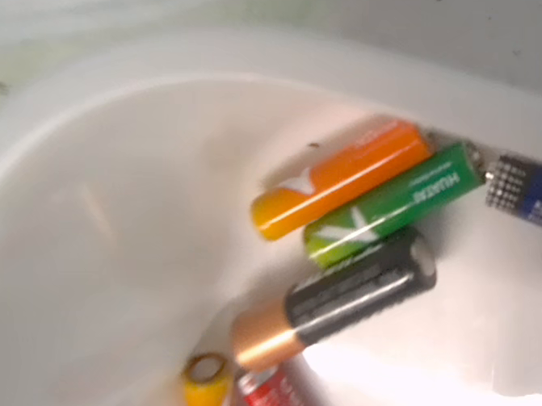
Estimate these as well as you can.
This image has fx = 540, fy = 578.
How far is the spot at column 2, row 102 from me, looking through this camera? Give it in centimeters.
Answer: 17.2 cm
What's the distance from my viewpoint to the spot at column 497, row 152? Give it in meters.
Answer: 0.107 m
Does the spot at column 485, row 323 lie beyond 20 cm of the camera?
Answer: No
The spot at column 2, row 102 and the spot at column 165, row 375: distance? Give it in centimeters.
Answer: 7.8 cm
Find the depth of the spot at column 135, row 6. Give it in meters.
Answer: 0.146 m
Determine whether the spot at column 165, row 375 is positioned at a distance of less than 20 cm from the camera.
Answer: Yes
